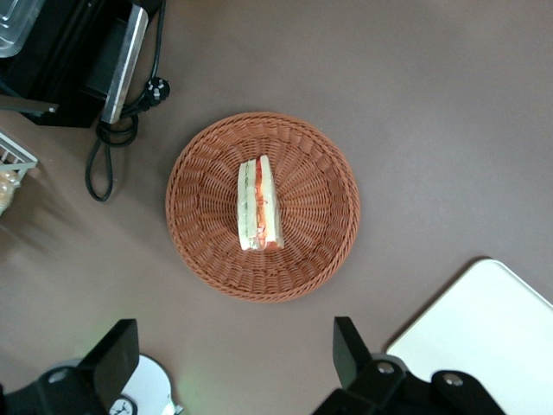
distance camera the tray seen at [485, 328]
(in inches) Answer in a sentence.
In camera coordinates, the tray seen at [485, 328] has a depth of 22.5in.
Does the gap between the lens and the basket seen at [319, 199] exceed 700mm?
No.
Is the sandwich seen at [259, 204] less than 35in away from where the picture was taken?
Yes.
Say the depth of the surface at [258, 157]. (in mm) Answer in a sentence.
The camera sees the surface at [258, 157] at a depth of 521mm.
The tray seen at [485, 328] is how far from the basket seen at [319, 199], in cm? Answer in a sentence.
The actual distance between the basket seen at [319, 199] and the tray seen at [485, 328] is close to 36.7cm.
